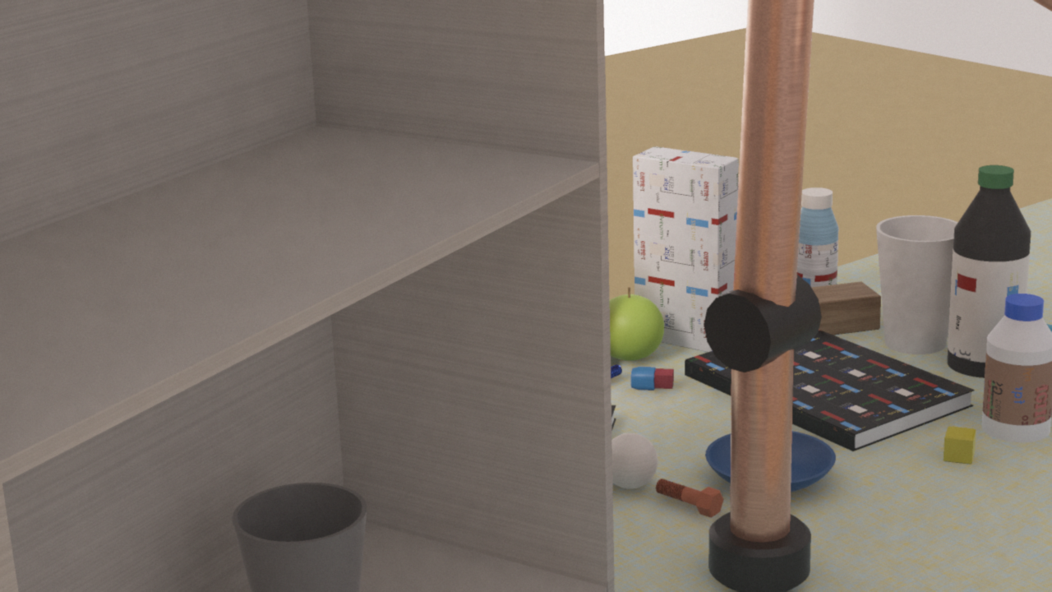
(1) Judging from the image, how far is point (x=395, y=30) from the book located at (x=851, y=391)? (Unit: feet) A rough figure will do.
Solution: 2 ft or so.
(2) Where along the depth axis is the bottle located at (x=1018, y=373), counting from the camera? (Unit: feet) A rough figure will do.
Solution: Close to 5 ft.
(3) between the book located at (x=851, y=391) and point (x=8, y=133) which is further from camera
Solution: The book located at (x=851, y=391) is more distant.
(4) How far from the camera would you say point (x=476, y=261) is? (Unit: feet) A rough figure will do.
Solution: I'd estimate 4 ft.
